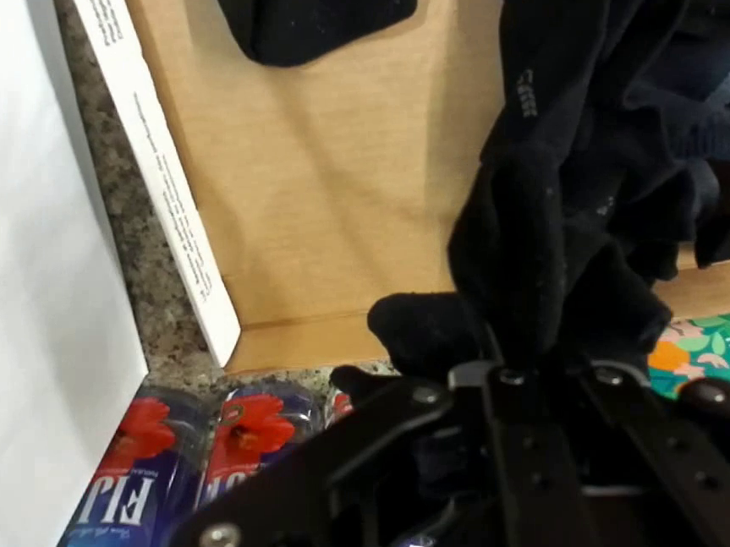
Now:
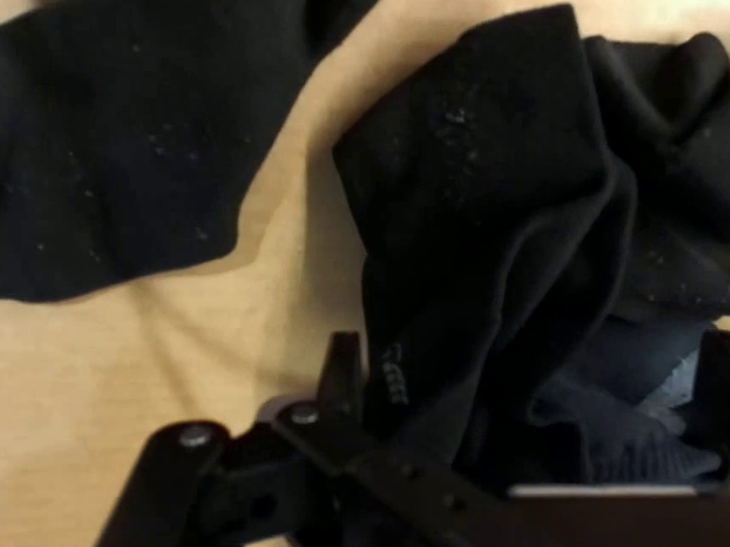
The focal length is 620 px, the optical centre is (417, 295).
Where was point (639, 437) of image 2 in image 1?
[701, 120]
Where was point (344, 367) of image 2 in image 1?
on the gripper
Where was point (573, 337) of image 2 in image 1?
[656, 39]
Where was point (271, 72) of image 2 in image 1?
out of view
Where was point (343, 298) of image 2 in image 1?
[485, 45]
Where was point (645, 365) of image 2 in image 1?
[708, 69]
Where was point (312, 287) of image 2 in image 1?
[464, 38]
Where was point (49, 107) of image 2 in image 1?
out of view
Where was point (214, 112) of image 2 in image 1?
out of view
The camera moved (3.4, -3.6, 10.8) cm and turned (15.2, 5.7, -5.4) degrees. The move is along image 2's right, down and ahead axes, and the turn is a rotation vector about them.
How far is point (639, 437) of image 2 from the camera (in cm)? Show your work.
Same point in image 1: (701, 120)
Lens distortion: small
Without the rotation = (701, 120) rotated by (-15.2, -5.7, 5.4) degrees = (628, 315)
Shift in y = 315 - 437 = -122 px
Pixels from centre = 315 - 295 = 20 px
Depth = (focal length · move down - pixels from centre · move ahead) / shift = (620 · (-3.6) - 20 · 10.8) / (-122) = (-2232 - 216) / (-122) = -2448 / (-122) = 20.1 cm
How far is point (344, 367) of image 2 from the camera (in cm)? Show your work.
Same point in image 1: it moves with the camera, so can't triangulate
Depth by eye ≈ 13.7 cm
